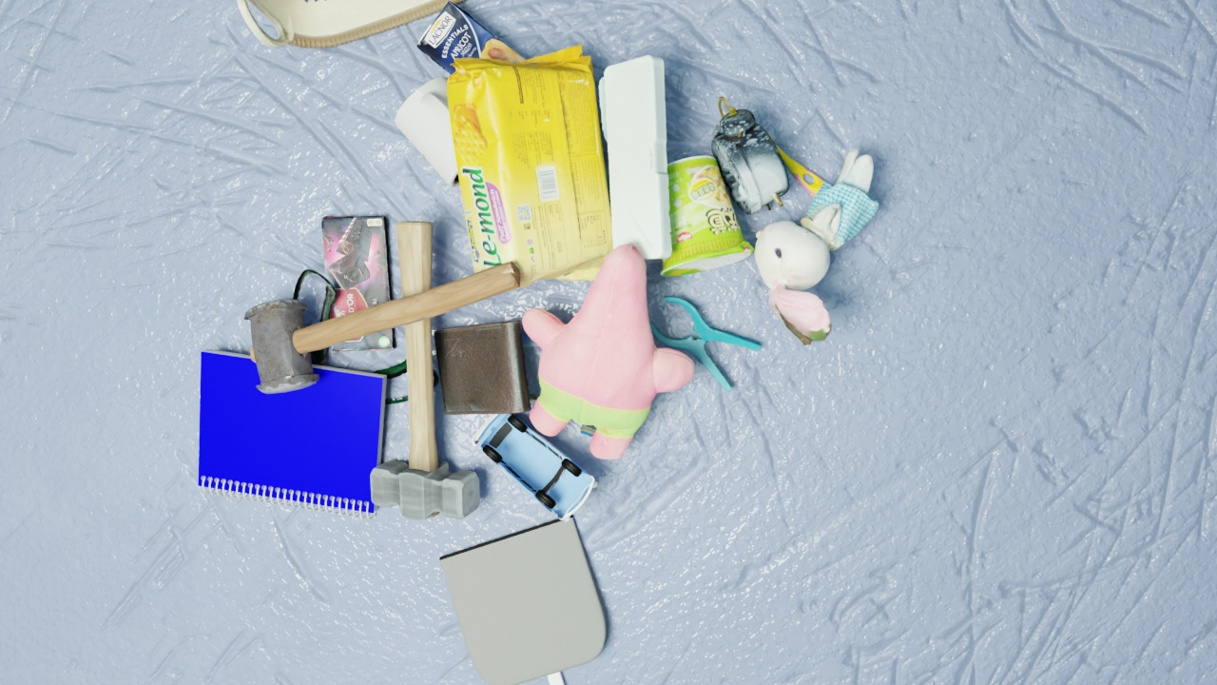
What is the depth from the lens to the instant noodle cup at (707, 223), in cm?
91.8
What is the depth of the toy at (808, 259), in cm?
89.3
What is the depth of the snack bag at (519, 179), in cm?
88.8
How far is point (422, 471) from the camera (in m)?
0.914
